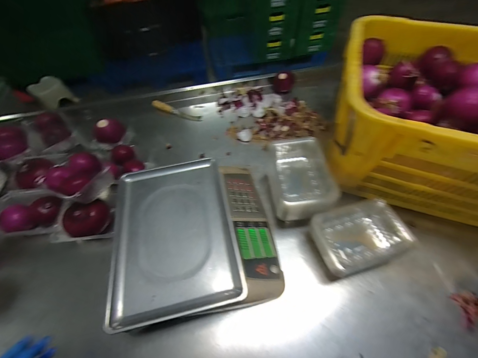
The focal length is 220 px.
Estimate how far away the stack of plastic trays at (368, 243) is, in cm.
49.2
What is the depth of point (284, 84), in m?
0.831
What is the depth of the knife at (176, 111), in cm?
81.4
